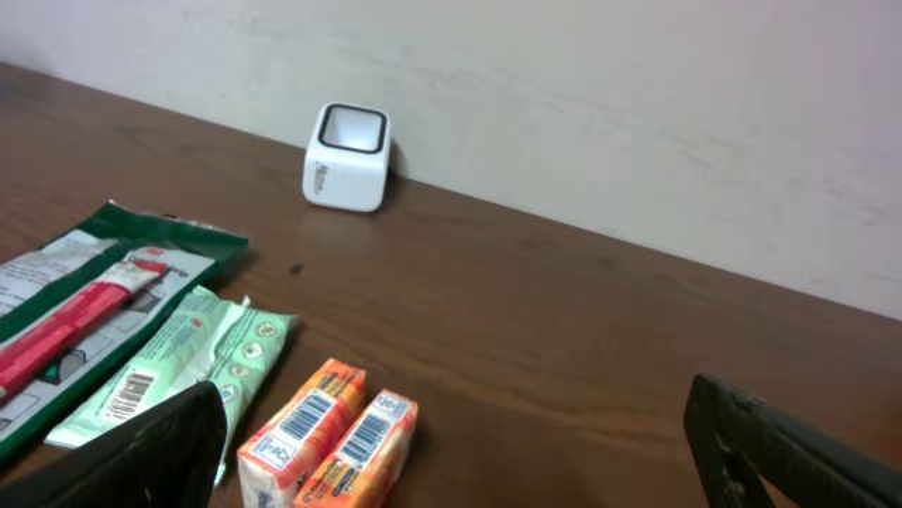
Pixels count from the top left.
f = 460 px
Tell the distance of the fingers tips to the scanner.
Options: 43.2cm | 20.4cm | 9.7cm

43.2cm

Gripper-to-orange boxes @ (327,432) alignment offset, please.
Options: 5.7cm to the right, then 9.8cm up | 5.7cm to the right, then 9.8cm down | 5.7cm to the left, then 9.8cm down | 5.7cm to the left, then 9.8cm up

5.7cm to the left, then 9.8cm down

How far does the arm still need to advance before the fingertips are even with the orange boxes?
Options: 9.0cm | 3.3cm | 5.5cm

9.0cm

